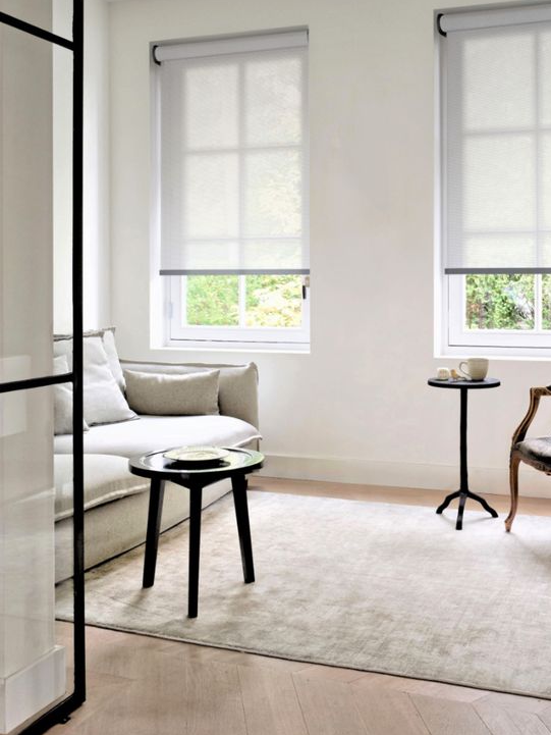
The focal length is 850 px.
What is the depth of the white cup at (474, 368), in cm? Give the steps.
Endpoints: (459, 369), (489, 369)
Real span ≈ 15.3 cm
Span in the image = 489 − 459 = 30 px
Distance = focal length × real span / span in the image = 850 × 15.3 / 30 = 433.5 cm
